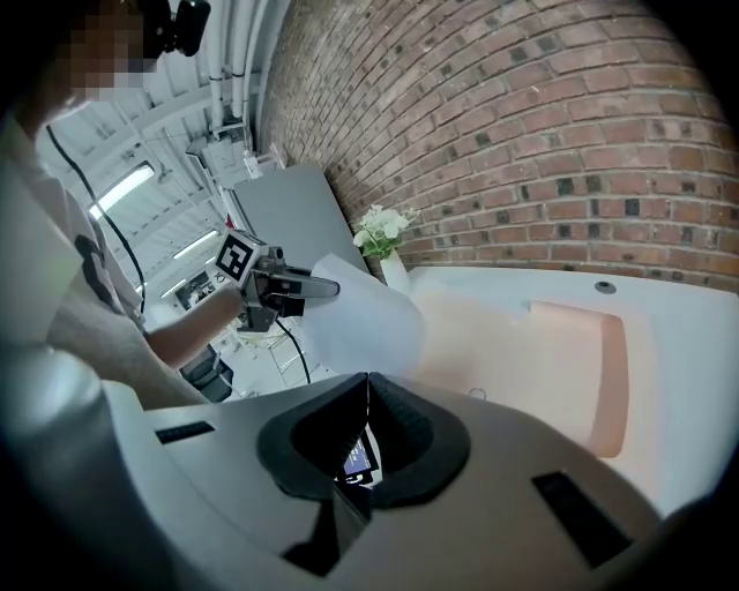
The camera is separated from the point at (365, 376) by 0.098 m.
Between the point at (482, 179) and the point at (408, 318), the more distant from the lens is the point at (482, 179).
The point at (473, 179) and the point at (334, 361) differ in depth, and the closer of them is the point at (334, 361).
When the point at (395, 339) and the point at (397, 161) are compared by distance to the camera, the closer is the point at (395, 339).
